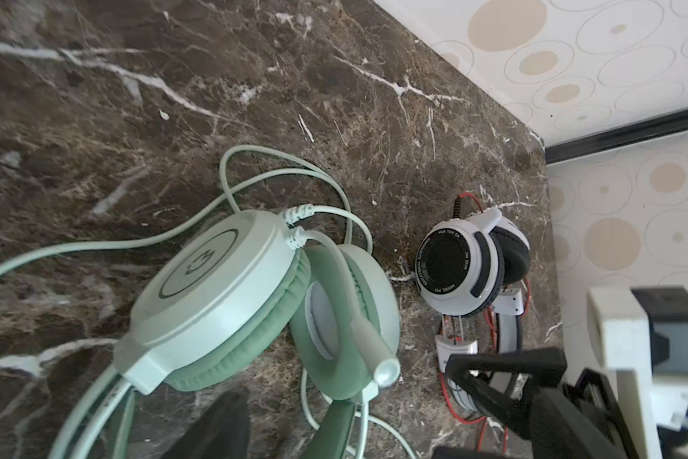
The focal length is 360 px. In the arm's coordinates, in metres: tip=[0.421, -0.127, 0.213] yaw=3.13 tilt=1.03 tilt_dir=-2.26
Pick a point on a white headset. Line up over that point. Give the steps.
White headset: at (446, 264)
Where the gripper would land: (204, 369)
Error right in the image ~ 0.241 m
Error up in the image ~ 0.069 m
Image right, in the arm's axes = (cos(yaw), sin(yaw)) = (cos(3.13), sin(3.13)) = (-1.000, 0.012)
Image up, in the arm's axes = (-sin(yaw), cos(yaw)) = (-0.012, -1.000)
Move = error right * image right + error up * image up = 0.241 * (-1.000, 0.012) + 0.069 * (-0.012, -1.000) = (-0.242, -0.066) m
New position = tip + move = (0.421, -0.127) + (-0.242, -0.066) = (0.179, -0.193) m
Length of the move = sqrt((-0.242)**2 + (-0.066)**2) = 0.251 m
Lined up to begin with (within 0.02 m)? 0.251 >= 0.02, so no
